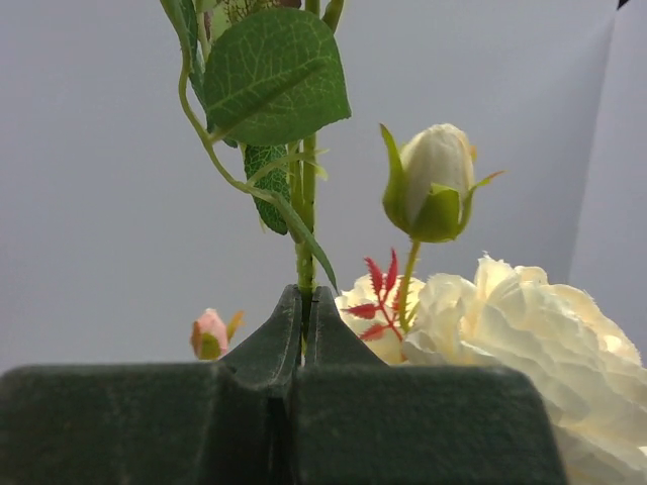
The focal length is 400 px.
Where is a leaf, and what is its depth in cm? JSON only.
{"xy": [275, 86], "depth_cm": 9.7}
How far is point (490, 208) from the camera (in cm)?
63.9
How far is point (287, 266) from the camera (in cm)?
64.5
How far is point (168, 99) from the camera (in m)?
0.577
